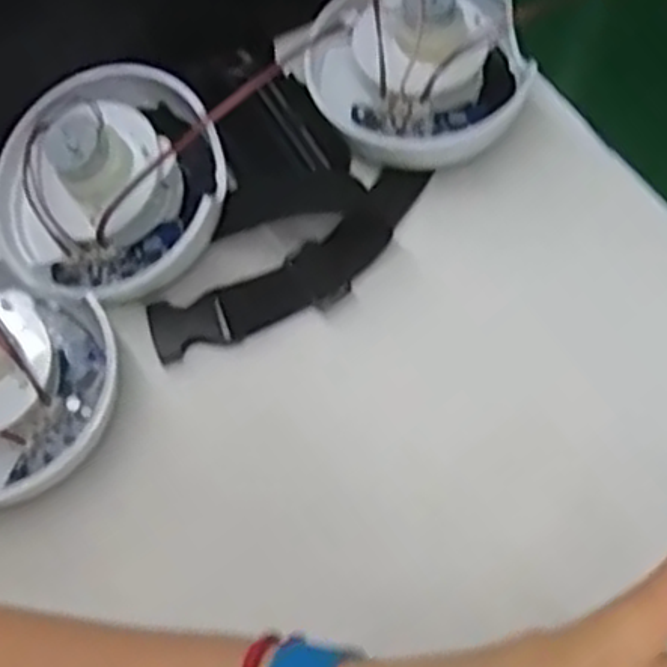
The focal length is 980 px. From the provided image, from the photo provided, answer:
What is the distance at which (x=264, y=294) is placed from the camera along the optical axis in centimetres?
45.0

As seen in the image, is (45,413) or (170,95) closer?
(45,413)

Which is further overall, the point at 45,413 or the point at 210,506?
the point at 210,506

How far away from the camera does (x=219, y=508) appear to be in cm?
43.8

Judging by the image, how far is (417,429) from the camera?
0.452 meters

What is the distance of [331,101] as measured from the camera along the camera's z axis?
482 mm

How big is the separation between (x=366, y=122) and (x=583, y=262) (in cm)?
11.8

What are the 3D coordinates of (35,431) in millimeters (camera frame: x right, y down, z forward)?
(-118, 39, 393)

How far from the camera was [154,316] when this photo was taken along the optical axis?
44.4cm

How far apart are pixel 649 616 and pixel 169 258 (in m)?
0.247

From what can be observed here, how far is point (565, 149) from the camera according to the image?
44.8 cm

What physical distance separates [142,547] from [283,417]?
0.084 metres

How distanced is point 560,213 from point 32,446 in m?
0.251

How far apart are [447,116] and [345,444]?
16.0 centimetres

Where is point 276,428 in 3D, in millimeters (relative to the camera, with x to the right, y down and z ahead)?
(-25, 43, 443)

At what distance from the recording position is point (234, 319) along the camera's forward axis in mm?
447

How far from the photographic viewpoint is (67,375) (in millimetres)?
415

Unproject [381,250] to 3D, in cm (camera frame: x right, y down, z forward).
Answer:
(2.3, -3.9, 46.0)

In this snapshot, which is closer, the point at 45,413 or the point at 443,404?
the point at 45,413

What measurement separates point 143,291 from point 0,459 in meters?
0.096

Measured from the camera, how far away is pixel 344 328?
45.2cm
